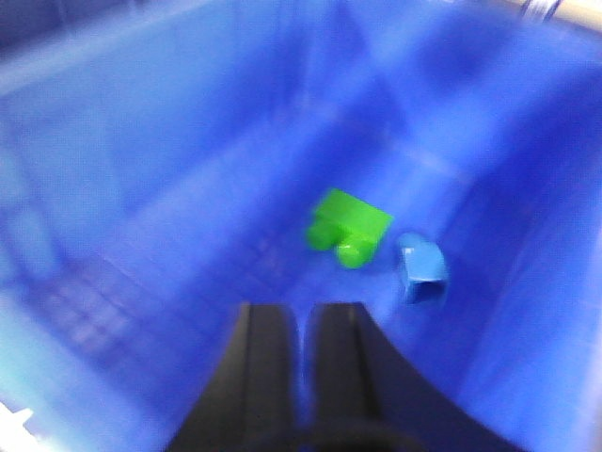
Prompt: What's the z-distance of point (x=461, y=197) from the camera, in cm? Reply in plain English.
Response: Around 48.7cm.

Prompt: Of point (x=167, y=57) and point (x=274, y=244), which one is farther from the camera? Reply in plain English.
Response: That's point (x=274, y=244).

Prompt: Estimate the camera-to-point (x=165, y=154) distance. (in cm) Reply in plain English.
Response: Estimated at 40.2cm.

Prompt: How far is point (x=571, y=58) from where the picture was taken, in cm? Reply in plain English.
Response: Approximately 40.2cm.

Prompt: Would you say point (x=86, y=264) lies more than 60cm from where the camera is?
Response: no

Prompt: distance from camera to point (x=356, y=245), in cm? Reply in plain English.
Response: 39.5cm from the camera.

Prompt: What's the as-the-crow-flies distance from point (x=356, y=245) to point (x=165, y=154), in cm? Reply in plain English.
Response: The distance is about 18.0cm.

